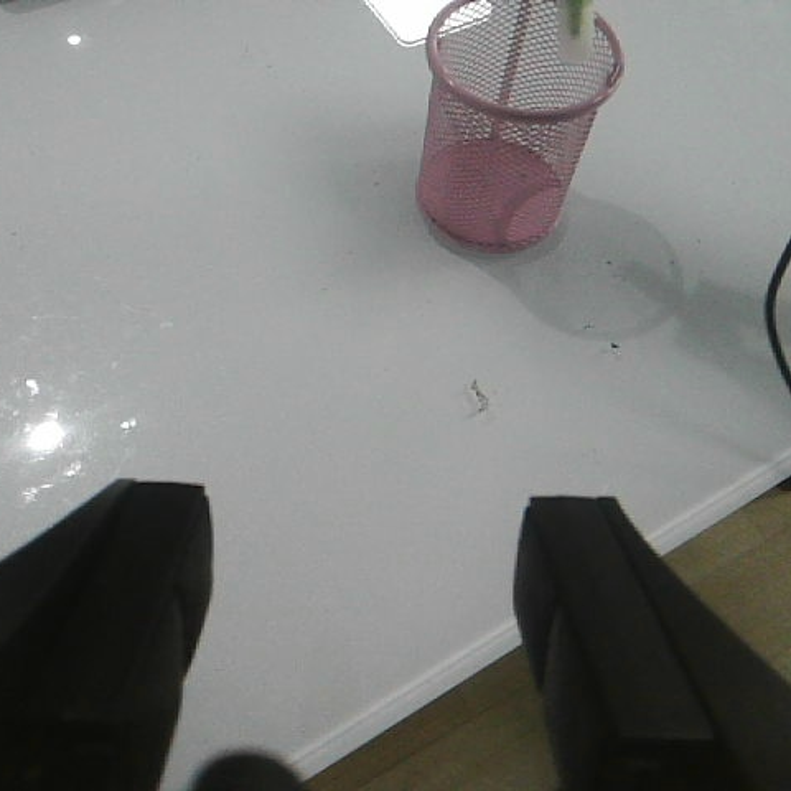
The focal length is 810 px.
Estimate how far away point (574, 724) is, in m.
0.086
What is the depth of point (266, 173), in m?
0.460
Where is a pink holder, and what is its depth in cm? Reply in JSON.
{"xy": [496, 119], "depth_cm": 35.4}
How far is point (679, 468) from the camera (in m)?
0.374
